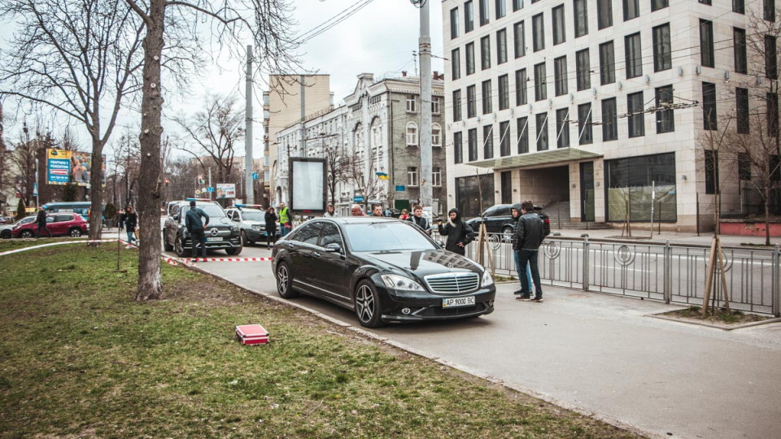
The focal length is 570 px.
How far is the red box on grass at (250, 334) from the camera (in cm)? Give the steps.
Edges: (236, 335), (269, 333)
Real size: about 38.3 cm
Size in the image = sqrt((269 - 236)^2 + (335 - 333)^2) = 33 px
Depth = focal length * real size / size in the image = 570 * 38.3 / 33 = 661.5 cm
